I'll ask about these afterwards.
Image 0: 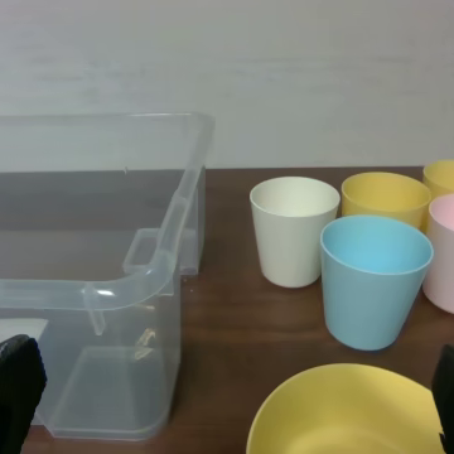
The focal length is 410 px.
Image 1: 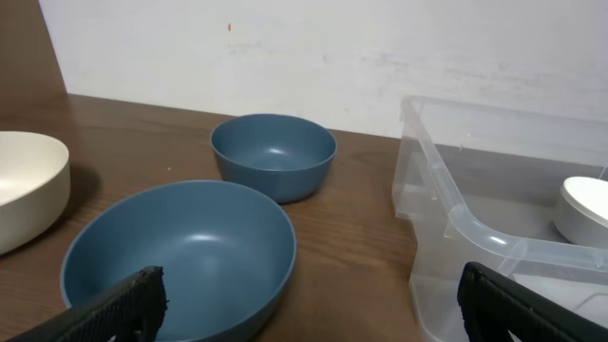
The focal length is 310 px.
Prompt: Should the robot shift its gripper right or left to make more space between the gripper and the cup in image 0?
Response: left

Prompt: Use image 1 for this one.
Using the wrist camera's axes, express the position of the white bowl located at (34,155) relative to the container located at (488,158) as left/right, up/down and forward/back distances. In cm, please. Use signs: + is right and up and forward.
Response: (-55.6, 0.0, -6.7)

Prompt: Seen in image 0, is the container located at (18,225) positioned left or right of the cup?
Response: left

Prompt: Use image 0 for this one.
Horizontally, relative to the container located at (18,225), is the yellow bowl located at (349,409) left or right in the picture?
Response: right

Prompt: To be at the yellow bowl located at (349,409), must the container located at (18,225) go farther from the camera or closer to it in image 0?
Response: closer

